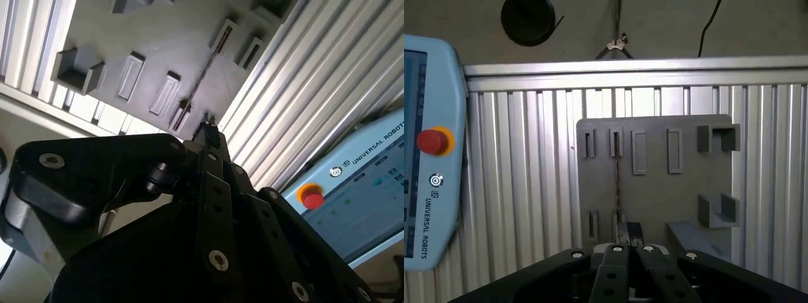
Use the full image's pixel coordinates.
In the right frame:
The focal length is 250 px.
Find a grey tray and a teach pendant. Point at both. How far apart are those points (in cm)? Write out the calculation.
Grey tray: at (656, 189), depth: about 33.6 cm
Teach pendant: at (429, 158), depth: about 30.5 cm
Gap in the image plane: about 29.0 cm
Depth gap = 33.6 - 30.5 = 3.1 cm
Distance = sqrt(gap in the image plane^2 + depth gap^2) = sqrt(29.0^2 + 3.1^2) = 29.2 cm
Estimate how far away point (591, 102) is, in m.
0.335
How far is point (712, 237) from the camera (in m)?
0.343
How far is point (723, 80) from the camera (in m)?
0.333
